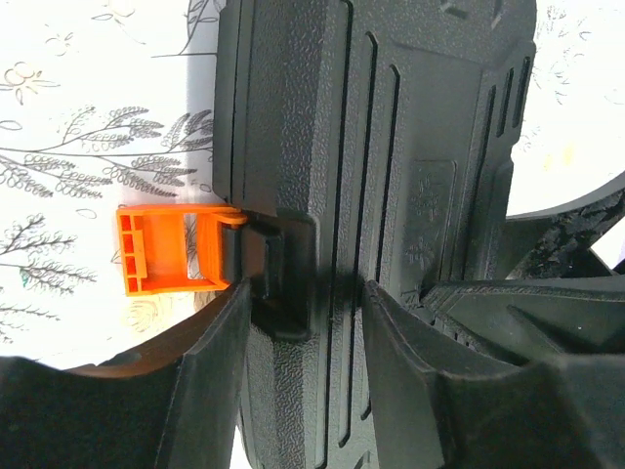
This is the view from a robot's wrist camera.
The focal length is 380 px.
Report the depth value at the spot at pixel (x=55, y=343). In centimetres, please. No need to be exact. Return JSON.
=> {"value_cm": 15}
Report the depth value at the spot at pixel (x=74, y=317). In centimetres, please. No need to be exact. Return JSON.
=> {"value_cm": 15}
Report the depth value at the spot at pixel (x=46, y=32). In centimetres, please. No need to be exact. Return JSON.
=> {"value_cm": 12}
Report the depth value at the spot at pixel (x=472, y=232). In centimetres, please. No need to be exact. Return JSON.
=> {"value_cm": 19}
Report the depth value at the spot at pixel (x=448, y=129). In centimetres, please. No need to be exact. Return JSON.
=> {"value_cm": 16}
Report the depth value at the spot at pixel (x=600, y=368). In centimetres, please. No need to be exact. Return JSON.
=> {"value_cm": 3}
